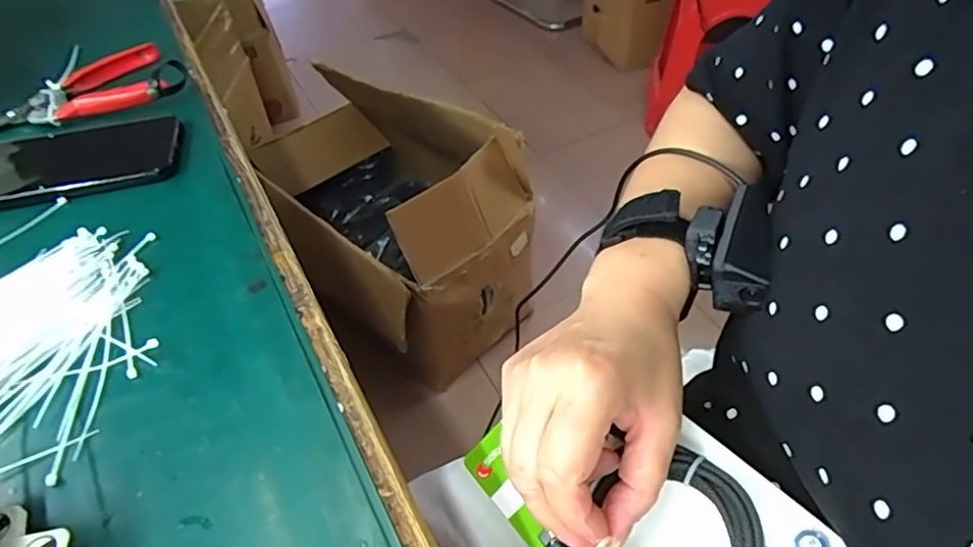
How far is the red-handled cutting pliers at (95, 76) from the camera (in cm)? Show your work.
Edges: (0, 126), (171, 86)
Actual span across the view ≈ 15.3 cm
Span in pixels = sqrt((171 - 0)^2 + (126 - 86)^2) = 176 px
Focal length ≈ 580 px
Depth = focal length * actual span / span in pixels = 580 * 15.3 / 176 = 50.4 cm
